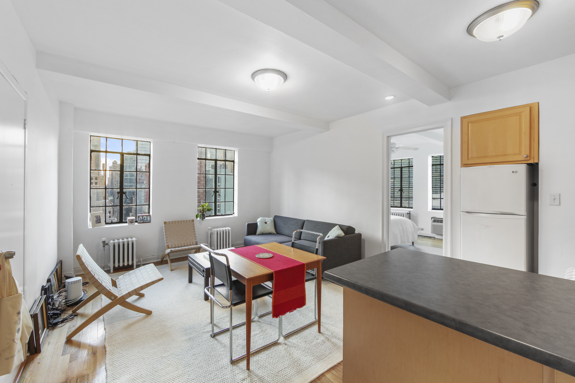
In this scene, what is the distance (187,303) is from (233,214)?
298 centimetres

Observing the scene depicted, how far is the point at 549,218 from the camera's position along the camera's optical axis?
8.36 ft

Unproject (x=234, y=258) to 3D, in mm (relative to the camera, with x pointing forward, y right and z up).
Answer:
(2559, -538, -673)

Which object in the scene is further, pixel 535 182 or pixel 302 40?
pixel 535 182

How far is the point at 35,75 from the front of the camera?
2.40 meters

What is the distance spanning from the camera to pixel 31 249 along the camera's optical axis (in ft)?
7.44

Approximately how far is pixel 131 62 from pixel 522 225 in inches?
168

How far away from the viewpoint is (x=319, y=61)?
2557 millimetres

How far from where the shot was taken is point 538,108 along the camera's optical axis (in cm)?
260

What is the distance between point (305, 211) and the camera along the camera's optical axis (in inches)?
216

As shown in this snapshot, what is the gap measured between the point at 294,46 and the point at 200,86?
1.42 m

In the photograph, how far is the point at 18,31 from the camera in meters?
1.91

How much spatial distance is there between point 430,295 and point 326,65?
245 cm

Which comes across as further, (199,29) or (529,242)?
(529,242)

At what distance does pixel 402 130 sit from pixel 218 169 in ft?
12.9

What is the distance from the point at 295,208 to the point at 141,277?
134 inches

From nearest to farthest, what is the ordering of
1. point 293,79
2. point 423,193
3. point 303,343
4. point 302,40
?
point 302,40 < point 303,343 < point 293,79 < point 423,193

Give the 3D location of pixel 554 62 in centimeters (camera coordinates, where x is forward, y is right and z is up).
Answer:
(251, 265, 128)

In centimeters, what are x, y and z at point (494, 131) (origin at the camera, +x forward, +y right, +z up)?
(284, 231, 67)

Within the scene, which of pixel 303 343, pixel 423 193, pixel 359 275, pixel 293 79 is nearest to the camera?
pixel 359 275

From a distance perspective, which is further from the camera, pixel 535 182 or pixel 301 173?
pixel 301 173

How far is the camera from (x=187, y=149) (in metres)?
5.18

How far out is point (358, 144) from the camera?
4.39 metres
